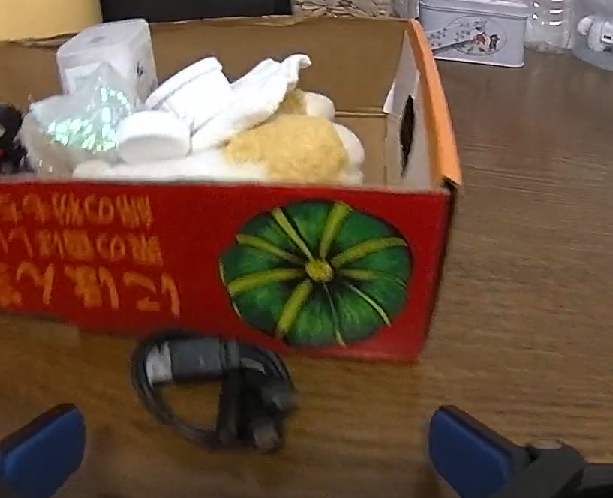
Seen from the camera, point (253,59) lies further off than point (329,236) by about 20.0 centimeters.
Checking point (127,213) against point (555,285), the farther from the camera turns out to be point (555,285).
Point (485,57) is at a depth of 50.3 centimeters.
